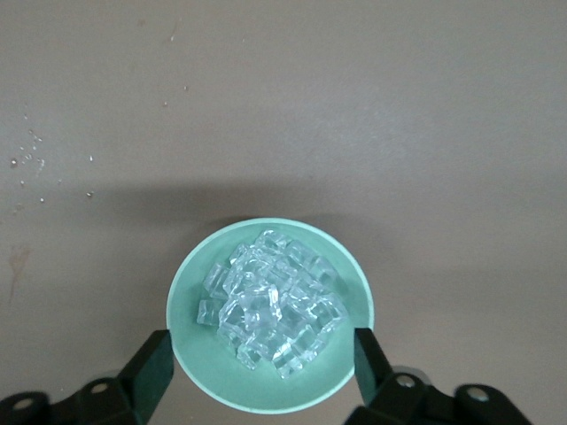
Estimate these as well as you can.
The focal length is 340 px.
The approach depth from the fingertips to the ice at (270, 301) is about 8.5 centimeters.
